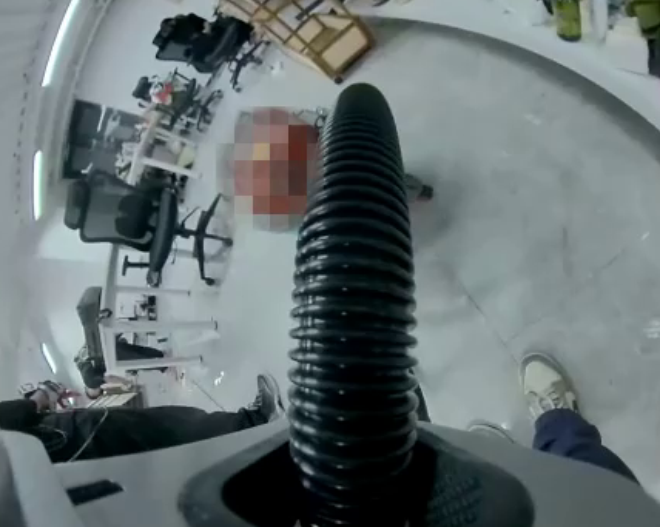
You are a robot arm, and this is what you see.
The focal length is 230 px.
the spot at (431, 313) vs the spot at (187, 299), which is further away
The spot at (187, 299)
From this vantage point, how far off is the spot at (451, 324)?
53.1 cm
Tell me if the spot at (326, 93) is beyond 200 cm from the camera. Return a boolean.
False
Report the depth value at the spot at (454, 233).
57.3 cm
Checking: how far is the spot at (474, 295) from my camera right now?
50.8 cm
